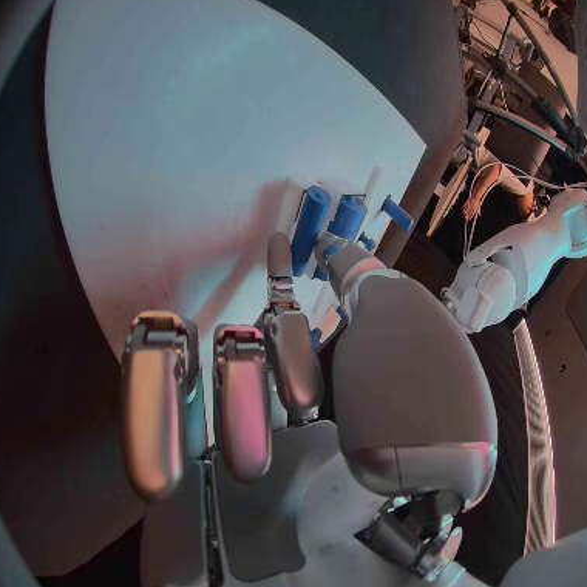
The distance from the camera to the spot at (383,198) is 23.0 cm.
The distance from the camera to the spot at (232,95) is 7.1 cm.
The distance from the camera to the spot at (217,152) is 8.2 cm.
